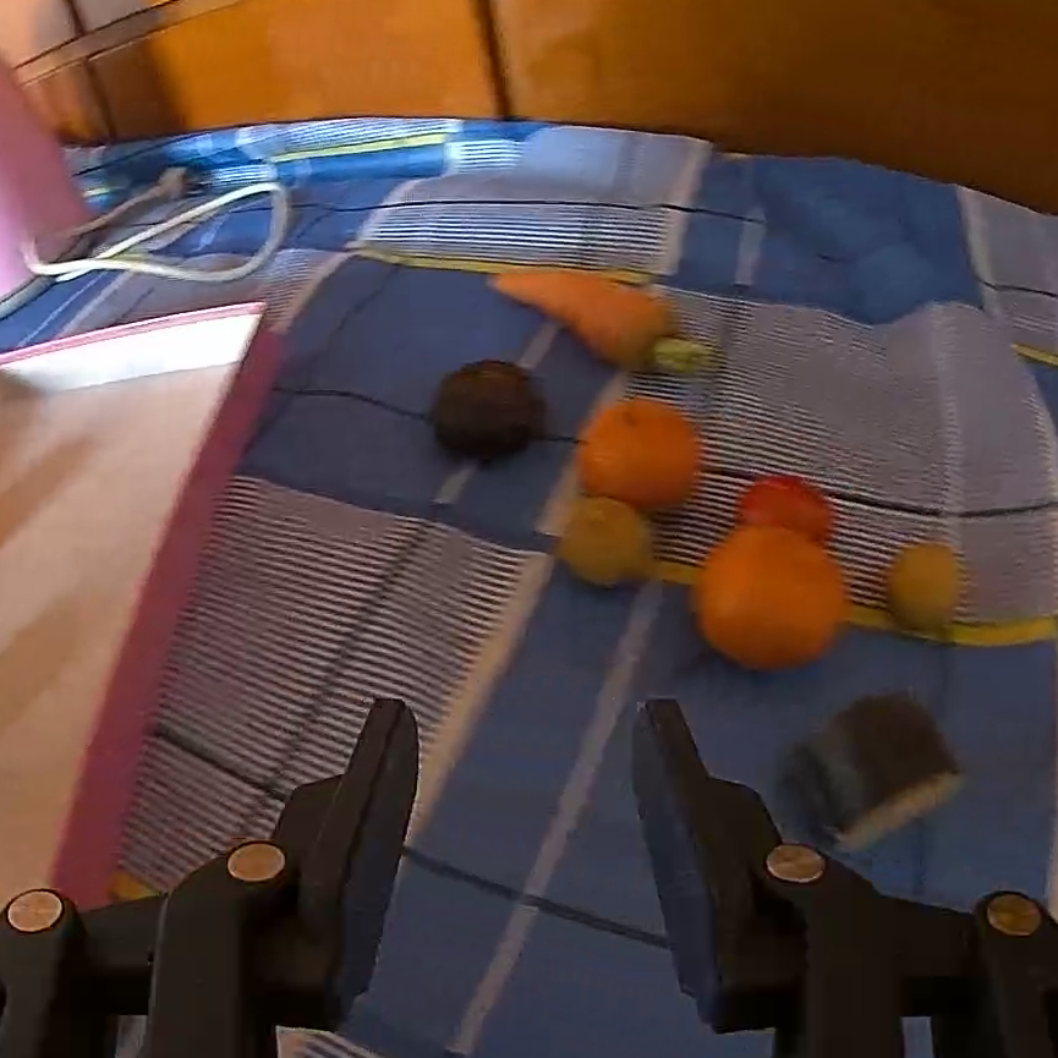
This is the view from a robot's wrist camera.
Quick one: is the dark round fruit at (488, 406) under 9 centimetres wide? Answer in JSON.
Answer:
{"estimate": true}
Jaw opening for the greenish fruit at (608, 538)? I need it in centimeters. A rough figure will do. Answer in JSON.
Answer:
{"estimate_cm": 3}
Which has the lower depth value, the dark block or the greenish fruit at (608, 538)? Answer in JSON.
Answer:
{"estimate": "dark block"}
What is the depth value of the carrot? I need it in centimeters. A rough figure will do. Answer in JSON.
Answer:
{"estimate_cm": 30}
